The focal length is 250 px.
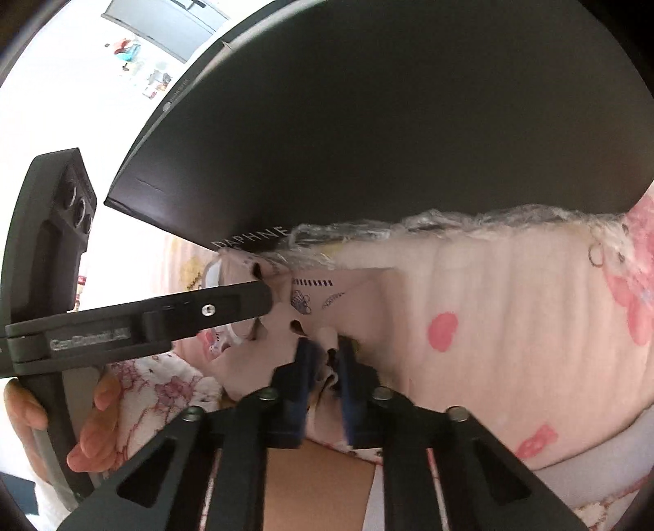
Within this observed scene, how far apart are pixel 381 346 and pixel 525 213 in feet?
0.324

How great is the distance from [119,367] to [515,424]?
239 millimetres

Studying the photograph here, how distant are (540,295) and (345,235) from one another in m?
0.110

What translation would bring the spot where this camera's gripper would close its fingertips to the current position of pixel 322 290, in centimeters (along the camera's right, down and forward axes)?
(-0.2, -3.0, 1.2)

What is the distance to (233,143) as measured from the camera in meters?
0.075

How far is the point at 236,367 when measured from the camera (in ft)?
0.540

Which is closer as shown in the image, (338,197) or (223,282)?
(338,197)

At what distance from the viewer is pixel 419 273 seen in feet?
0.391

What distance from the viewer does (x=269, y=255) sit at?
17.4 centimetres

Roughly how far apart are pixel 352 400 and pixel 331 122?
0.287 ft

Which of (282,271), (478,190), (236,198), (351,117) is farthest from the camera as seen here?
(282,271)

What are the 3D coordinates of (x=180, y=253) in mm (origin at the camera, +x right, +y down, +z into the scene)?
(-160, -28, 248)

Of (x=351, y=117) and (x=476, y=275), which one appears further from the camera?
(x=476, y=275)

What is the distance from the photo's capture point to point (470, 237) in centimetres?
10.7

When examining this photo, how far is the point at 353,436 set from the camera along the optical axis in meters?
0.064

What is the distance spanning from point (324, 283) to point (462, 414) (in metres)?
0.098

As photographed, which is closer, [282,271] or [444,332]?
[444,332]

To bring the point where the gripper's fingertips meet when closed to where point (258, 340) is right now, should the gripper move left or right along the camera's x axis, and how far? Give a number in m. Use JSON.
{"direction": "left", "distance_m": 0.046}

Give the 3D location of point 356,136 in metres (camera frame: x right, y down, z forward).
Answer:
(0.010, -0.045, 0.070)

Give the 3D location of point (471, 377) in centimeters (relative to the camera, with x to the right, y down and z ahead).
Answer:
(6.9, 4.6, 9.6)

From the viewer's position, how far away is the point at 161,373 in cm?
14.5

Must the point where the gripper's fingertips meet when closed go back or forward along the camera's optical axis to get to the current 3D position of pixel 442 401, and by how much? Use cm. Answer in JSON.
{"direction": "back", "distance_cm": 2.8}

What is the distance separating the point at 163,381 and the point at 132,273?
29.2 cm

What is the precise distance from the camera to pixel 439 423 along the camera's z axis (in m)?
0.064

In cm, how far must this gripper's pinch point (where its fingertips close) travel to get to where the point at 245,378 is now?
7.0

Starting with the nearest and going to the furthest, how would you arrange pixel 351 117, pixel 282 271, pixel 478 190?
pixel 351 117, pixel 478 190, pixel 282 271

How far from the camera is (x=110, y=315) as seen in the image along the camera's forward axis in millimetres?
61
